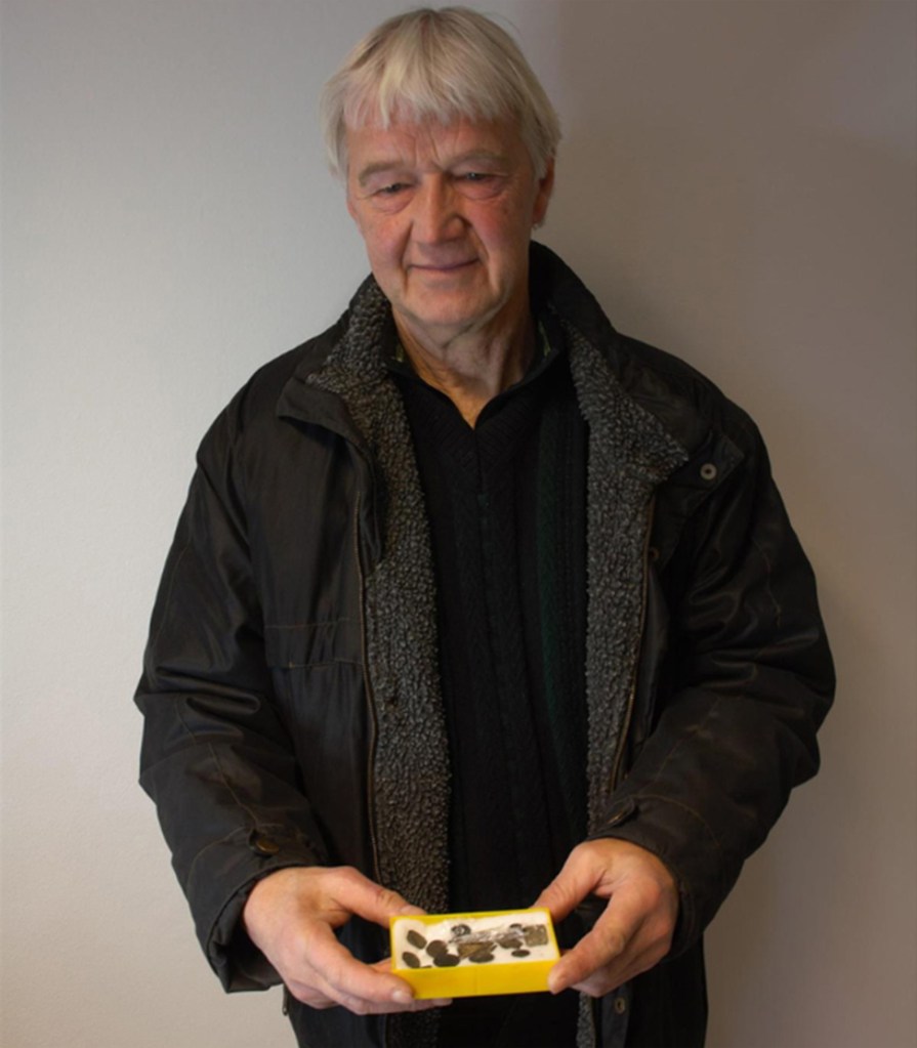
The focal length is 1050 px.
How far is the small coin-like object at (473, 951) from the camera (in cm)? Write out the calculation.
Endpoints: (457, 951), (492, 951)
Physical size ≈ 3.1 cm
Size in the image = 492 − 457 = 35 px
Distance from the camera = focal length × physical size / size in the image = 1050 × 3.1 / 35 = 93.0 cm
